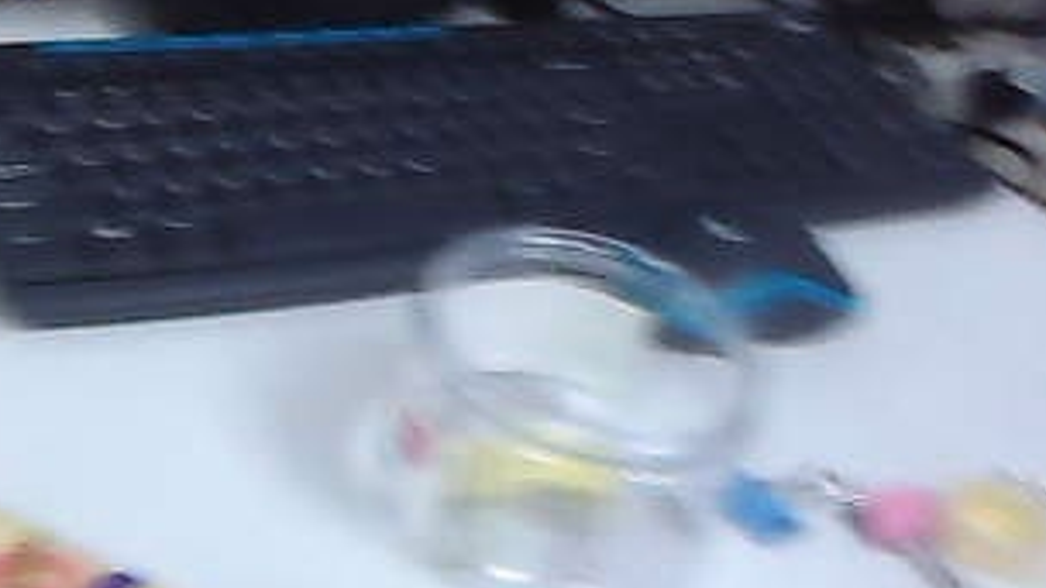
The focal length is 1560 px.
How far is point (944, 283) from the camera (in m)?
0.622
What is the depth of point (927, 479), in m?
0.515
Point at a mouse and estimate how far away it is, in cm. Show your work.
Location: (762, 259)
Edges: (687, 207), (830, 325)
Span in the image = √((830 − 687)² + (325 − 207)²) = 185 px
Real span ≈ 6.5 cm
Distance from the camera = focal length × real span ÷ span in the image = 1560 × 6.5 ÷ 185 = 54.8 cm
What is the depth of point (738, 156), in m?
0.641
